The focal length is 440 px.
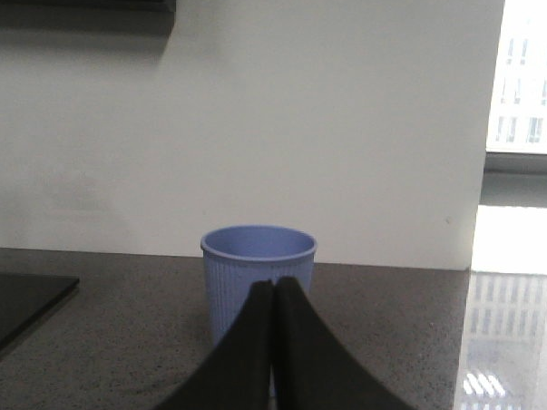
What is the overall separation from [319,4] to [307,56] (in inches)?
2.39

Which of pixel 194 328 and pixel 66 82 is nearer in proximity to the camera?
pixel 194 328

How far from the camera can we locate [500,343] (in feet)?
1.322

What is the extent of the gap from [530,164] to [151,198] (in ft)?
2.346

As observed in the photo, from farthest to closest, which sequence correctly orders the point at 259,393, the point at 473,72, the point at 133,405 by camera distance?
the point at 473,72 > the point at 133,405 > the point at 259,393

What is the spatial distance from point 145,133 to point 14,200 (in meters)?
0.193

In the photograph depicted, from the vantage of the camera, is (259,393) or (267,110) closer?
(259,393)

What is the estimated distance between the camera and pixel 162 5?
1.613 feet

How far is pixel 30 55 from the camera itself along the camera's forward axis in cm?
55.3

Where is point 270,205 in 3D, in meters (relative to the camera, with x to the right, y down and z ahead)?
(-0.004, 0.001, 0.575)

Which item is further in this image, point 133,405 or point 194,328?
point 194,328

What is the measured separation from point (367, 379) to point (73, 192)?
22.83 inches

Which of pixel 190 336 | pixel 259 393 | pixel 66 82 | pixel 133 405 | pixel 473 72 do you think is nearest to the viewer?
pixel 259 393

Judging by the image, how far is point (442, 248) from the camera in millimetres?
572

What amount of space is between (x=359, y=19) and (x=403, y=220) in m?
0.252

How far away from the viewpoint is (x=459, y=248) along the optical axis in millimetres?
570

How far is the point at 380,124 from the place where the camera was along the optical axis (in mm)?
542

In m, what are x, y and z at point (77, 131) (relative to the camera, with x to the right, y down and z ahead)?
(-0.249, -0.093, 0.568)

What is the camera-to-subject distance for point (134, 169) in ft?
1.884

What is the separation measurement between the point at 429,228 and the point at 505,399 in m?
0.269

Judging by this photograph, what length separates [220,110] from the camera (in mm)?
557

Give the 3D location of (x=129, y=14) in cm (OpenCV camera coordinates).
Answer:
(-17.5, -23.0, 53.7)

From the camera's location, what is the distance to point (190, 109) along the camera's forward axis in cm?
56.0
